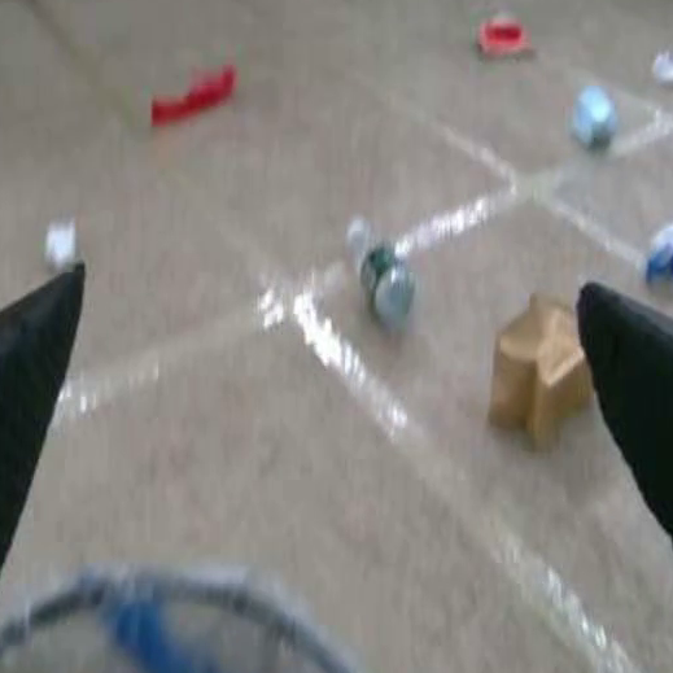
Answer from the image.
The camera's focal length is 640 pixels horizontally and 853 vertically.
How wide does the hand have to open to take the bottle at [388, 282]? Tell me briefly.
Roughly 6.3 cm.
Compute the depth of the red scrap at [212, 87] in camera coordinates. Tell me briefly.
Maybe 126.3 cm.
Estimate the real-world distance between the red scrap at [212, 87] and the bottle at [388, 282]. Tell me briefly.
Close to 59.0 cm.
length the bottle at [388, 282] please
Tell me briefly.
Maybe 16.9 cm.
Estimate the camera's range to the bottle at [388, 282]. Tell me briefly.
Estimated at 83.7 cm.
